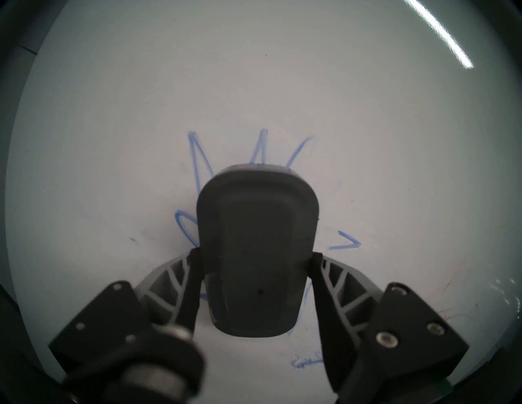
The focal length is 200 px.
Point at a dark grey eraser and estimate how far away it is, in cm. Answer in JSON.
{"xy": [257, 214], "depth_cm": 9.6}
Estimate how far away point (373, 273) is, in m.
0.173
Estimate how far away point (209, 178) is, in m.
0.139
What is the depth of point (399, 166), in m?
0.141
